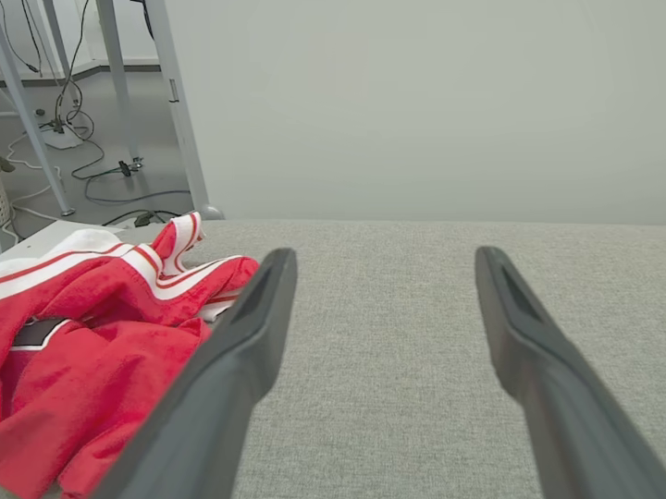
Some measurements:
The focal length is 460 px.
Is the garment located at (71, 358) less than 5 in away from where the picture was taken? No.
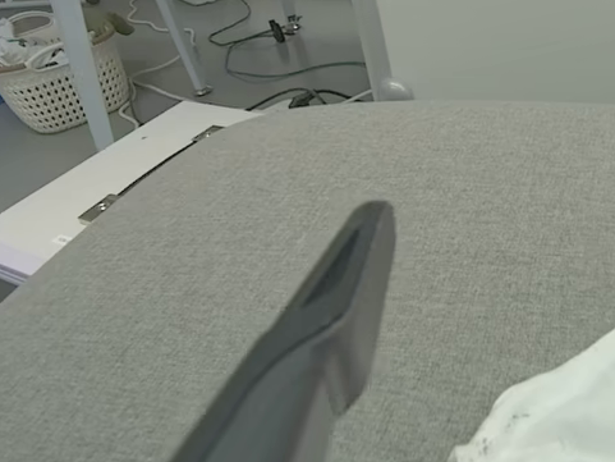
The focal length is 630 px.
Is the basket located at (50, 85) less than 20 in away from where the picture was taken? No.
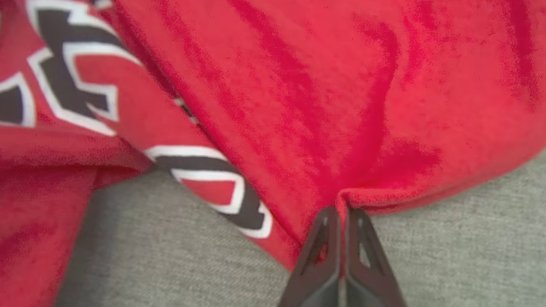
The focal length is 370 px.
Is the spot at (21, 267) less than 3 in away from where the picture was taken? No.
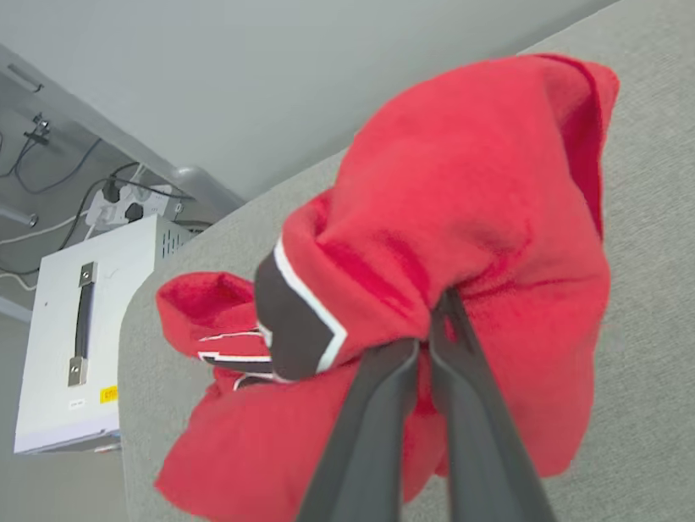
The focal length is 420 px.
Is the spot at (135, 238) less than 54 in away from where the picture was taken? Yes.
